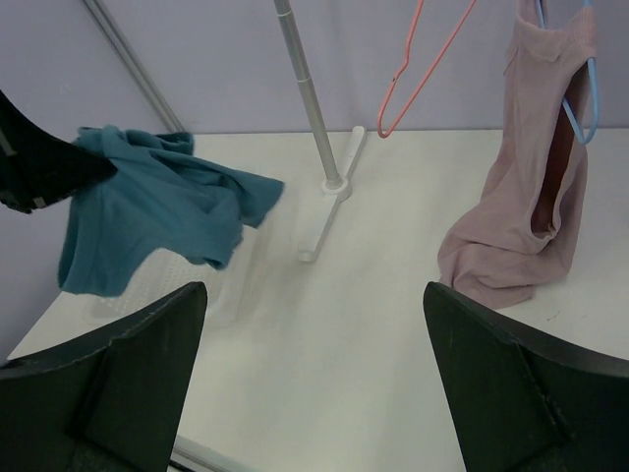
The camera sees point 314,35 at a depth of 747 millimeters.
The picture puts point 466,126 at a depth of 795 millimeters.
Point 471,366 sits 106 millimeters from the camera.
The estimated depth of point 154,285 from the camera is 750 millimeters.
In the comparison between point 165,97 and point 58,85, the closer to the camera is point 58,85.
